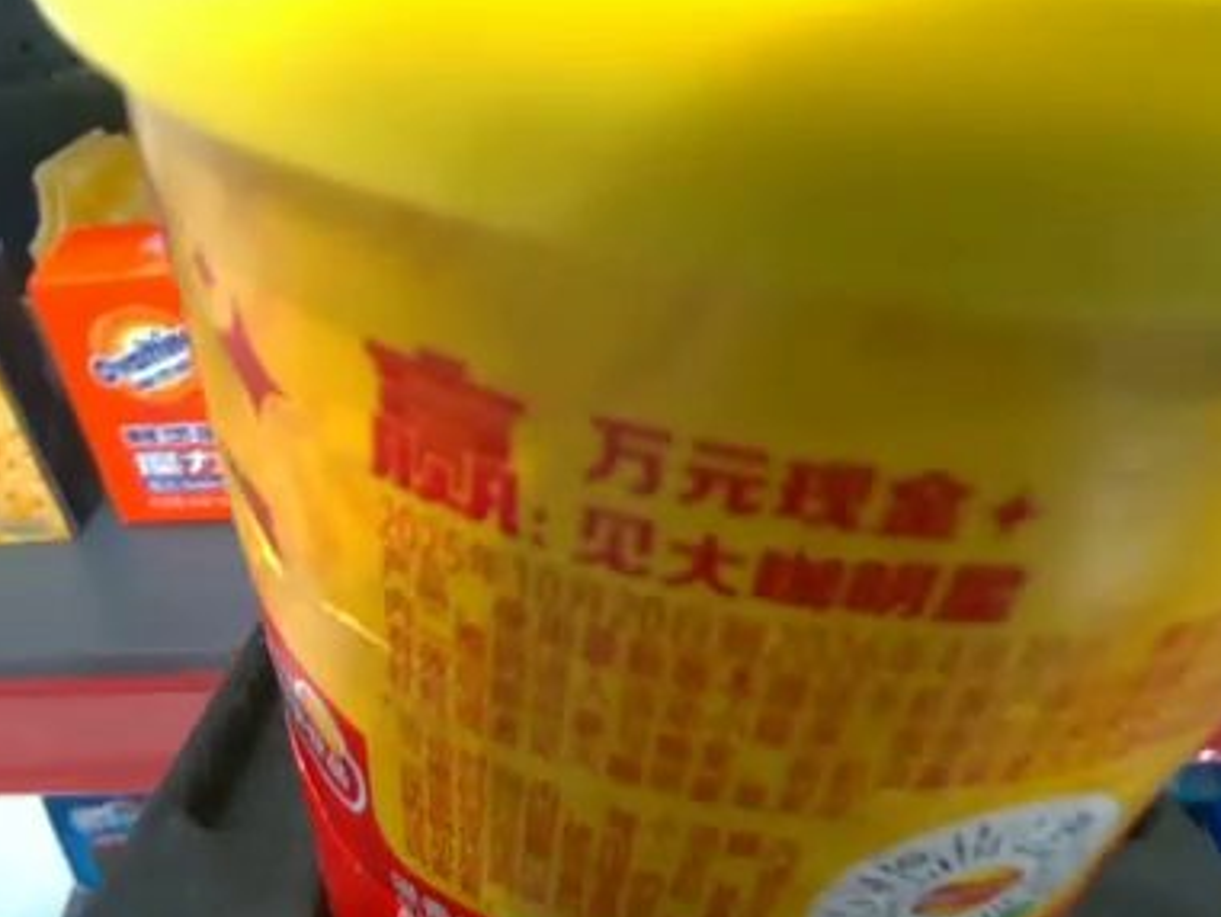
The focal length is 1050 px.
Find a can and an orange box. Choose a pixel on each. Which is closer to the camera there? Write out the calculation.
Can: at (735, 492), depth ≈ 4.2 cm
Orange box: at (107, 299), depth ≈ 32.7 cm
Compare the depths: 4.2 < 32.7
Closer to the camera: can
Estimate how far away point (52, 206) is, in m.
0.484
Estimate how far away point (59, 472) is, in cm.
36.9
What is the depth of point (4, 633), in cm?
34.9
